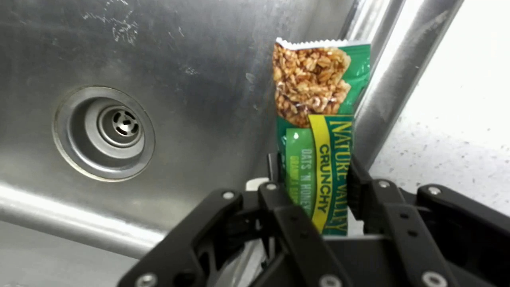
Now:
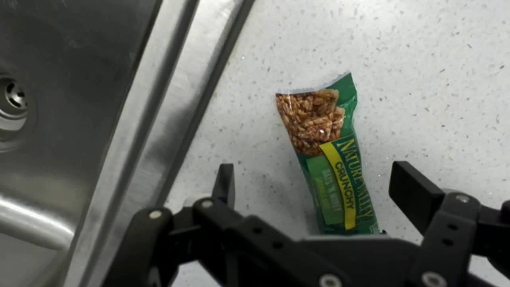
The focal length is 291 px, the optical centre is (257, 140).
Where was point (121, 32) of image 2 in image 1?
[237, 55]
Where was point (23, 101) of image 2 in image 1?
[129, 129]
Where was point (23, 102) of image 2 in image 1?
[129, 130]
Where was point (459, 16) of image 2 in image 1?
out of view
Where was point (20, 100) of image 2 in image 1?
[126, 128]
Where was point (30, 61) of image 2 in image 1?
[147, 92]
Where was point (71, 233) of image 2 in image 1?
hidden
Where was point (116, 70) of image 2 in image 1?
[231, 93]
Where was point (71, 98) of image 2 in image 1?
[188, 124]
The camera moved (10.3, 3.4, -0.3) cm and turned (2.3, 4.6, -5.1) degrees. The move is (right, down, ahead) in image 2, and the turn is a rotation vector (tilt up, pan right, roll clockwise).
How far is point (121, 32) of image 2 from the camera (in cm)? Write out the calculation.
Match in image 1: (237, 55)
Lens distortion: small
Corrected for the turn = (237, 55) rotated by (-2.3, -4.6, 5.1) degrees = (221, 64)
Shift in x = 221 - 121 = 100 px
Pixels from centre = 221 - 257 = -36 px
Depth = (focal length · move right - pixels from centre · move ahead) / shift = (291 · 10.3 - (-36) · (-0.3)) / 100 = (2997.3 - 10.8) / 100 = 2986.5 / 100 = 29.9 cm
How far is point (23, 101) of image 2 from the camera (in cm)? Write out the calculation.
Match in image 1: (129, 129)
Lens distortion: small
Corrected for the turn = (129, 129) rotated by (-2.3, -4.6, 5.1) degrees = (101, 128)
Shift in x = 101 - 23 = 78 px
Pixels from centre = 101 - 257 = -156 px
Depth = (focal length · move right - pixels from centre · move ahead) / shift = (291 · 10.3 - (-156) · (-0.3)) / 78 = (2997.3 - 46.8) / 78 = 2950.5 / 78 = 37.8 cm
